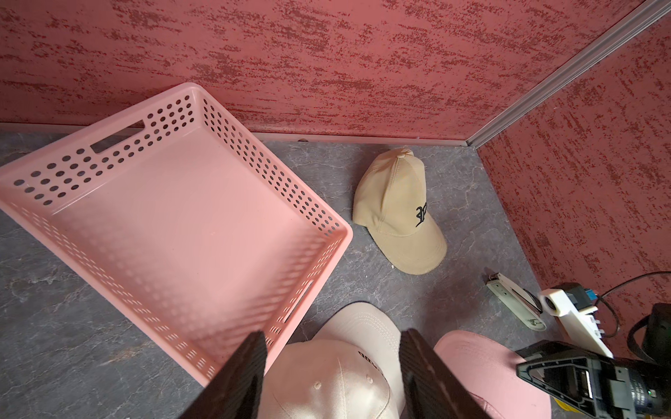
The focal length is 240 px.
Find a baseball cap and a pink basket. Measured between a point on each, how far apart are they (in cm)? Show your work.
Baseball cap: at (390, 195), depth ≈ 43.6 cm
Pink basket: at (180, 217), depth ≈ 35.8 cm
Offset across the image ≈ 33.9 cm
Depth offset = 43.6 - 35.8 = 7.8 cm
Straight-line distance = sqrt(offset across the image^2 + depth offset^2) = sqrt(33.9^2 + 7.8^2) = 34.8 cm
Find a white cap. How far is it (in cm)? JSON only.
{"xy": [334, 376], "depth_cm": 27.7}
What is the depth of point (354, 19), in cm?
33.8
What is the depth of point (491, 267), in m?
0.587
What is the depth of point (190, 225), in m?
0.358
